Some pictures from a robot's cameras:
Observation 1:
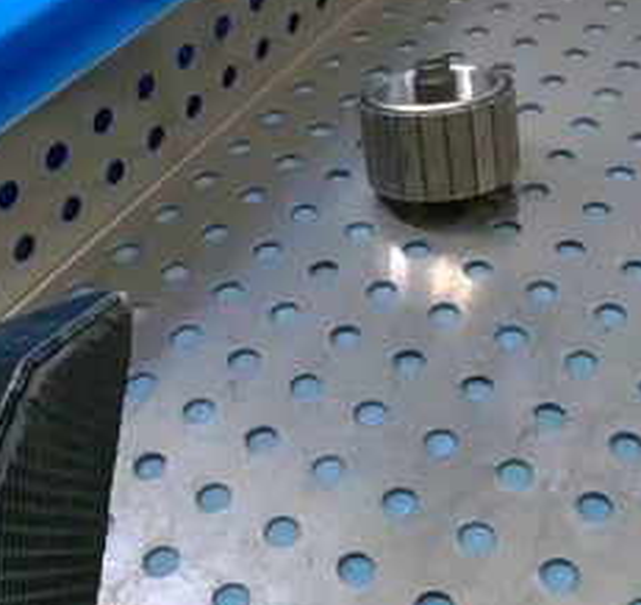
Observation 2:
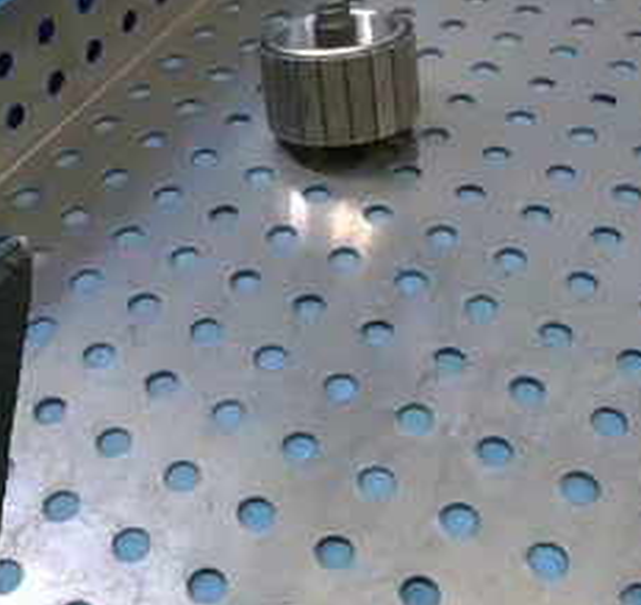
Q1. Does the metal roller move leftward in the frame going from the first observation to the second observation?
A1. yes

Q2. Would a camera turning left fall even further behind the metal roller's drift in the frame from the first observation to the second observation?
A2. no

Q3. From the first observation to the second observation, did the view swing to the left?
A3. no

